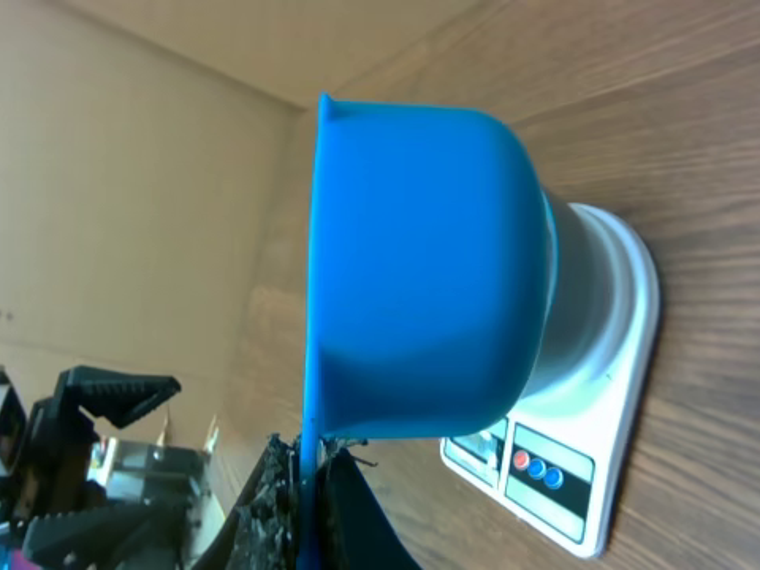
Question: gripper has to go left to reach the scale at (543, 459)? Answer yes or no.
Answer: No

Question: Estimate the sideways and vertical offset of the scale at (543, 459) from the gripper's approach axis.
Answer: Right 14.7cm and down 17.7cm

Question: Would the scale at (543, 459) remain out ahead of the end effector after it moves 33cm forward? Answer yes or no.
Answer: No

